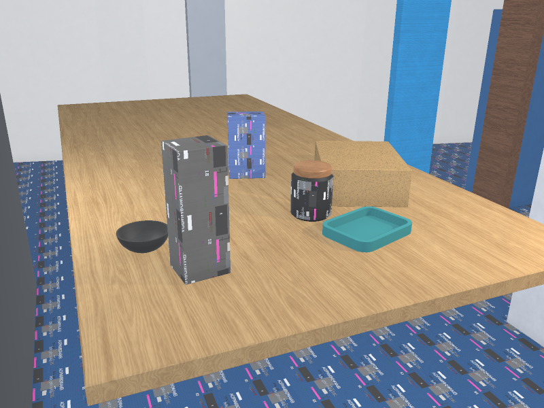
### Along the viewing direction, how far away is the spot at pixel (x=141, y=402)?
Roughly 166 cm.

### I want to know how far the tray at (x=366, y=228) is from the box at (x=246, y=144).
The distance is about 39 cm.

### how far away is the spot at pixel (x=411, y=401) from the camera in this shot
Its depth is about 167 cm.

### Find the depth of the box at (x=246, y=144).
About 119 cm.

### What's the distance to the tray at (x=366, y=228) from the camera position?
The camera is 94 cm from the tray at (x=366, y=228).

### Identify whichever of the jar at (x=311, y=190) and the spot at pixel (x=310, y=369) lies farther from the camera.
the spot at pixel (x=310, y=369)

